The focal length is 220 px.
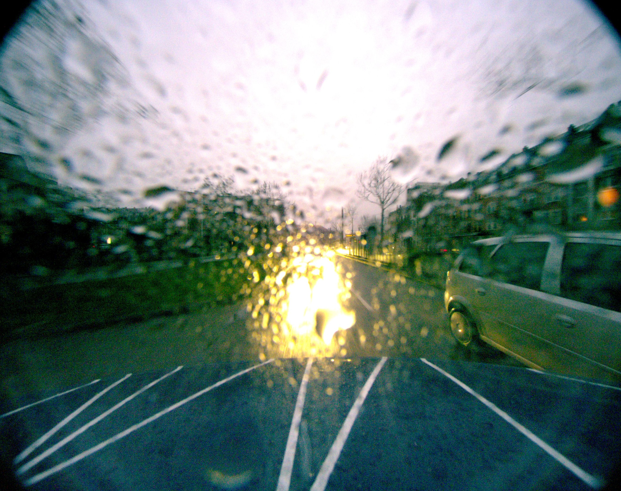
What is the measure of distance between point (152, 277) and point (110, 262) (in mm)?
6911

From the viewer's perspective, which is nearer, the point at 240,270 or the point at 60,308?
the point at 60,308

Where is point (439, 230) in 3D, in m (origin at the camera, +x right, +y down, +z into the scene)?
(37.95, -5.29, 64.49)

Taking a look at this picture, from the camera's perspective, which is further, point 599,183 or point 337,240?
point 337,240

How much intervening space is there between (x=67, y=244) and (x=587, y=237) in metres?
56.6

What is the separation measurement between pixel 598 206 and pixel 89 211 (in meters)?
57.0

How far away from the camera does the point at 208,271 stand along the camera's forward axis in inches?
473

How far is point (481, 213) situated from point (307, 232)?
176 feet

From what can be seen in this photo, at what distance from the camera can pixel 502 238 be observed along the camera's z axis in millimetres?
43216

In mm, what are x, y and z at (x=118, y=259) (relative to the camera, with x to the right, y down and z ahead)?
(-12471, 744, 14049)

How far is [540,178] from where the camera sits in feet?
118

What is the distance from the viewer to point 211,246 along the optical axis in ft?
119

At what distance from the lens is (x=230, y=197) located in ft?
47.9

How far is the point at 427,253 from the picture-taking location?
31850 millimetres

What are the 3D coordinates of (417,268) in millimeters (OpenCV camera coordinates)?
(5077, 997, 10433)

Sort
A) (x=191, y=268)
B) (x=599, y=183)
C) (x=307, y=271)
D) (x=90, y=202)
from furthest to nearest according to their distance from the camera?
(x=599, y=183) → (x=90, y=202) → (x=191, y=268) → (x=307, y=271)

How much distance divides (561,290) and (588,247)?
45.0 meters

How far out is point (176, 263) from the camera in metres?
16.2

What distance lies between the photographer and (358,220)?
32772mm

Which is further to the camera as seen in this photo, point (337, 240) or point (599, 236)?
point (337, 240)

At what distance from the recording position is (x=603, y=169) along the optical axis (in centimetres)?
2814

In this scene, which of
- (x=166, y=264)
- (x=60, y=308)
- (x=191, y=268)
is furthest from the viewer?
(x=166, y=264)

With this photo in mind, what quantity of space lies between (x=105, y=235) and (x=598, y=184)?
186 feet
